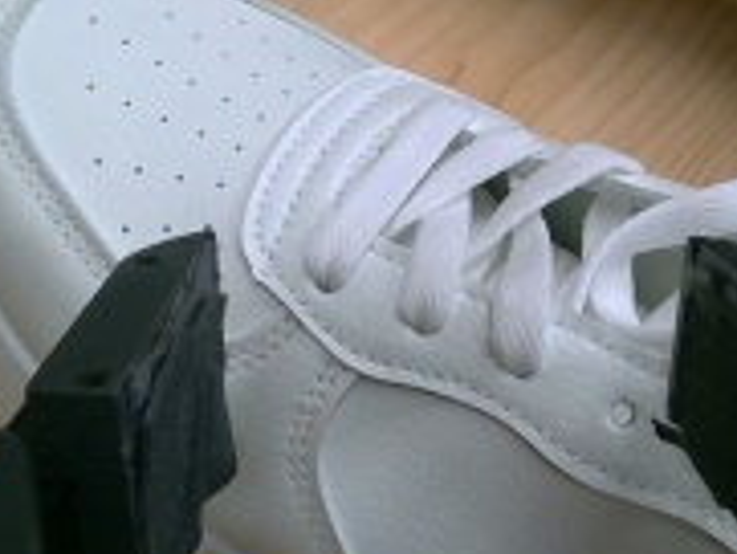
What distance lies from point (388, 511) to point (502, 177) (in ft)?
0.191

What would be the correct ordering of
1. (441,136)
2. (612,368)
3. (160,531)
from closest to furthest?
(160,531) → (612,368) → (441,136)

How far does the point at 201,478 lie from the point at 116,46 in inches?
3.81

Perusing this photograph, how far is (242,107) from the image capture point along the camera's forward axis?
156 millimetres

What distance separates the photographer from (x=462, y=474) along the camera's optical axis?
0.448 feet

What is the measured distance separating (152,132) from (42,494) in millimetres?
92

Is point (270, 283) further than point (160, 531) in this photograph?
Yes

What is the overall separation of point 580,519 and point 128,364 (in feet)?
0.271

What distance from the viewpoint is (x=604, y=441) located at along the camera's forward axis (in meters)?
0.127

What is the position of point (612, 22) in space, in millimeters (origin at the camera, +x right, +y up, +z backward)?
(86, 90, -314)

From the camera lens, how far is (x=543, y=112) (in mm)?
279

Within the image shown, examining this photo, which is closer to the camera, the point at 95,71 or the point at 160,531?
the point at 160,531

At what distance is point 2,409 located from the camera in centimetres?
16.6

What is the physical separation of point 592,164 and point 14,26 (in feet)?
0.340

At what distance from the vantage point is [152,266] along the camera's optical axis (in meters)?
0.094

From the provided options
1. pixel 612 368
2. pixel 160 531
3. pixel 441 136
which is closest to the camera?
pixel 160 531

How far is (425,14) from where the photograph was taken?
11.05 inches

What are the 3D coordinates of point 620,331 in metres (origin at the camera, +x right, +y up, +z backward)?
(0.037, -0.008, -0.132)

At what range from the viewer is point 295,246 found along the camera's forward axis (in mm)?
141

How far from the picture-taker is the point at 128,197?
0.147 m

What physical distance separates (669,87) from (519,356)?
21.1 centimetres

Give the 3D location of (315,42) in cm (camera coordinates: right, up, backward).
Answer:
(-1.1, 4.7, -17.8)
